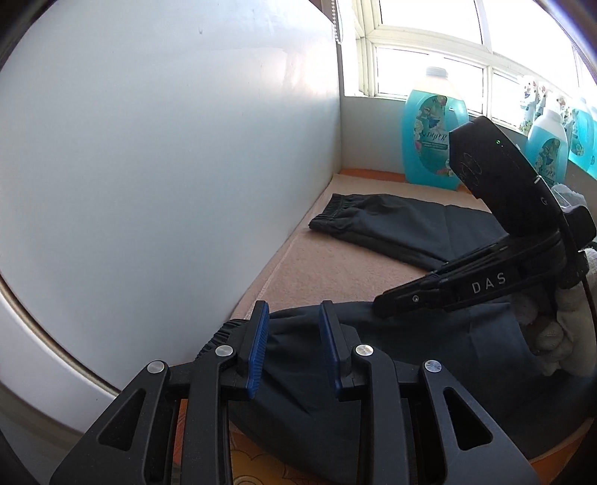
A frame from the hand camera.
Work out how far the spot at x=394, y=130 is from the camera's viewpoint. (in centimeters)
44.5
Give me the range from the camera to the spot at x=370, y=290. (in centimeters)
21.3
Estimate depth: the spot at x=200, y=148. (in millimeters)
133
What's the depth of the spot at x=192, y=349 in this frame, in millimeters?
152
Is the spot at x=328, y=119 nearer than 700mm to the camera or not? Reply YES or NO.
YES
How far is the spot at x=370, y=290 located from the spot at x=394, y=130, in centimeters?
42.3
